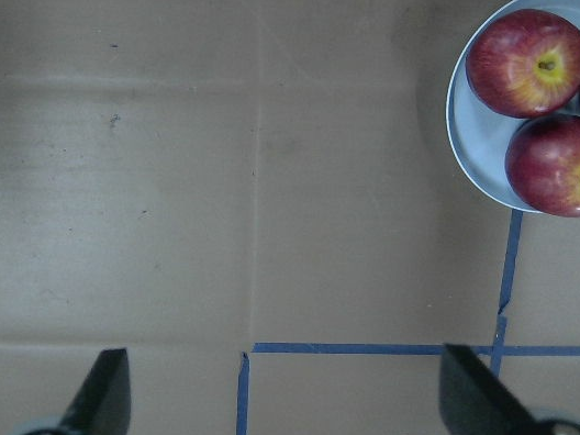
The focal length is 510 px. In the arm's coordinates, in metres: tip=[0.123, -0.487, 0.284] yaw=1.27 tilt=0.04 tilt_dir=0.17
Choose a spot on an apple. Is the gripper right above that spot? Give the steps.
Apple: pixel (528, 59)
Spot straight below the gripper: (254, 197)
Error right in the picture ≈ 0.190 m
Error up in the picture ≈ 0.107 m
Picture right, in the arm's axes = (cos(yaw), sin(yaw)) = (cos(1.27), sin(1.27)) = (0.296, 0.955)
Picture up, in the arm's axes = (-sin(yaw), cos(yaw)) = (-0.955, 0.296)
Move = error right × picture right + error up × picture up = 0.190 × (0.296, 0.955) + 0.107 × (-0.955, 0.296) = (-0.046, 0.213) m
New position = tip + move = (0.123, -0.487) + (-0.046, 0.213) = (0.077, -0.274) m
Length of the move = √((-0.046)² + 0.213²) = 0.218 m
Lined up (within 0.02 m)? 0.218 ≥ 0.02, so no
